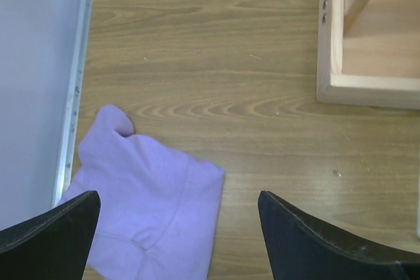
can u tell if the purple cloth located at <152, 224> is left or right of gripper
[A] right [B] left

B

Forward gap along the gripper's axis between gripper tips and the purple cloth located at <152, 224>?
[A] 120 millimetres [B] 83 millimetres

B

